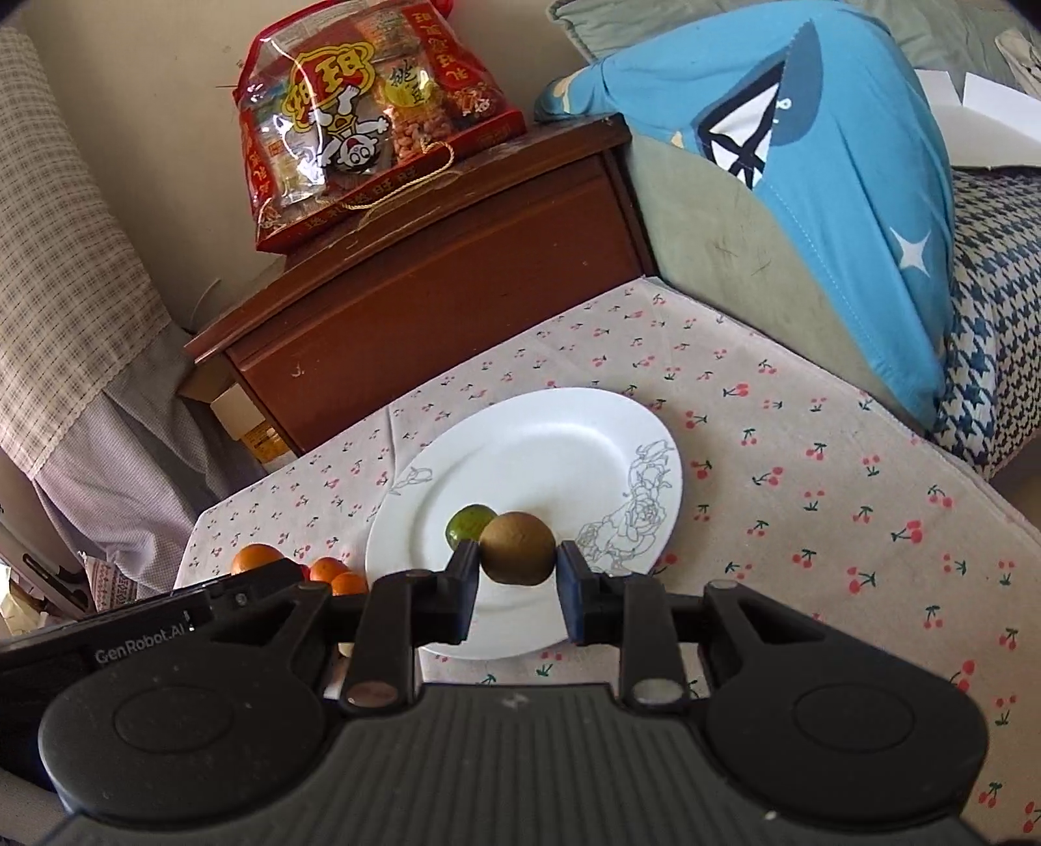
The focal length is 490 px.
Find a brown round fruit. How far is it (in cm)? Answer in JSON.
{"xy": [518, 547], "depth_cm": 13.7}
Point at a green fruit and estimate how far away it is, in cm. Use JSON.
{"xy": [468, 521], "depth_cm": 26.3}
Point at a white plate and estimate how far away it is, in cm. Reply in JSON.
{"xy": [583, 459], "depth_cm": 30.2}
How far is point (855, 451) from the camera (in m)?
0.213
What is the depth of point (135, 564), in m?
0.506
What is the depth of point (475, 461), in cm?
34.3
